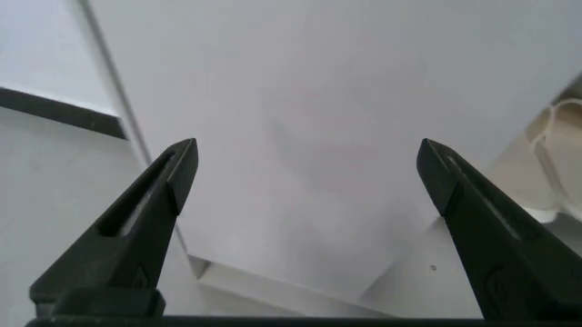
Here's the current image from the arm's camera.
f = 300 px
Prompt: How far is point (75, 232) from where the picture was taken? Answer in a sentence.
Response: Looking through the camera, point (75, 232) is about 20.6 inches away.

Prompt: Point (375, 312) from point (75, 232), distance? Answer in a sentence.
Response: The real-world distance between point (375, 312) and point (75, 232) is approximately 20.3 inches.

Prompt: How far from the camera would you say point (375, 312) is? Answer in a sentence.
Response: From the look of it, point (375, 312) is 13.9 inches from the camera.

